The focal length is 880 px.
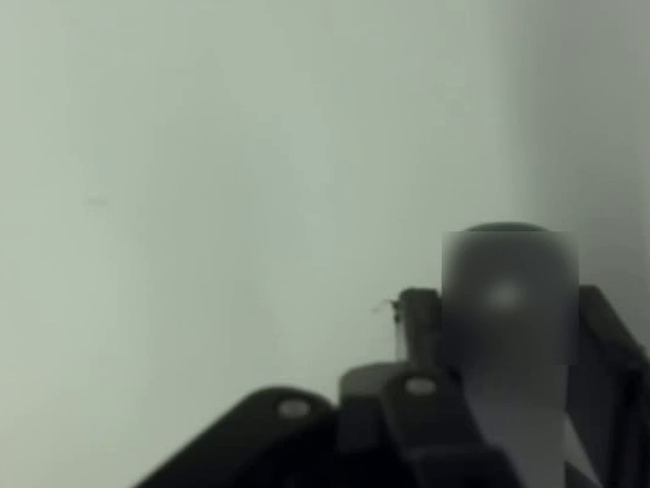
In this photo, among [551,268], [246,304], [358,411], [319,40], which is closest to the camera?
[358,411]

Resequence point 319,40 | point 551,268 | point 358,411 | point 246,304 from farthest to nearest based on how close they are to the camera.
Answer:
1. point 246,304
2. point 319,40
3. point 551,268
4. point 358,411

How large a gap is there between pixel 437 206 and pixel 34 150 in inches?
4.27

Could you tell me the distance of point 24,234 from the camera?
0.799ft

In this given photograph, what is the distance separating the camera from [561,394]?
0.530 ft

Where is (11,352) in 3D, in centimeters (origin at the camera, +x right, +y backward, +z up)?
(-9.0, -25.5, -3.1)

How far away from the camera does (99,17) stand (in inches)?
8.83

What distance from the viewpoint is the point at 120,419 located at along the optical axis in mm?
260

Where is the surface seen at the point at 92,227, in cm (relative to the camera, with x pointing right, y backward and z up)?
(-6.4, -24.2, 0.5)

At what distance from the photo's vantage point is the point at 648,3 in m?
0.22

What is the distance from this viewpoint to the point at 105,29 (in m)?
0.23

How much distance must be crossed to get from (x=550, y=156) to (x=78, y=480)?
167 millimetres

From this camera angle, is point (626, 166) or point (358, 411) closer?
point (358, 411)

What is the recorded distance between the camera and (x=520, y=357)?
0.527ft

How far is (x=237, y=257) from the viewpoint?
243 mm

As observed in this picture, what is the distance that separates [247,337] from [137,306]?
0.03 metres

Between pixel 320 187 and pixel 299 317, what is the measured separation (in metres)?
0.04

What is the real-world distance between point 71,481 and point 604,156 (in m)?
0.18

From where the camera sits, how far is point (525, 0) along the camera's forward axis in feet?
0.72

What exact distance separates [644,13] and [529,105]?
0.04m

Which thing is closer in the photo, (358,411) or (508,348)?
(358,411)

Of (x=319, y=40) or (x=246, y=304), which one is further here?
(x=246, y=304)

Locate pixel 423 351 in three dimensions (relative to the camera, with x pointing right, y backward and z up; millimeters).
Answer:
(16, -143, -17)
